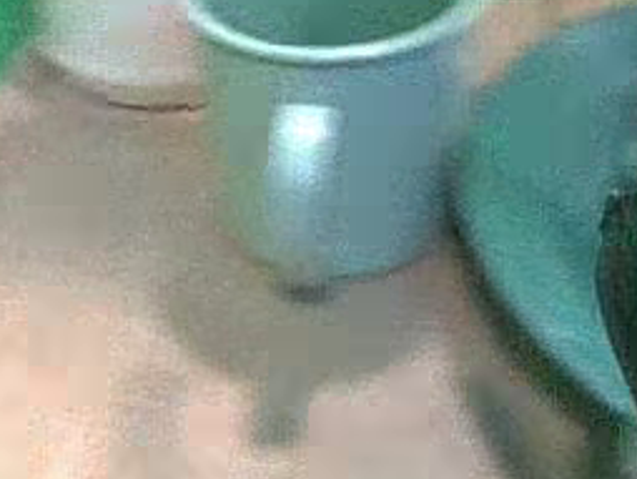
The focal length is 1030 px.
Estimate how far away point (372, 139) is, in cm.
26.1
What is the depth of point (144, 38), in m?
0.36
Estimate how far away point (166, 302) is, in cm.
29.3
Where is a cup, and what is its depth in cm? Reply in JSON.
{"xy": [329, 26], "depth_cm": 31.9}
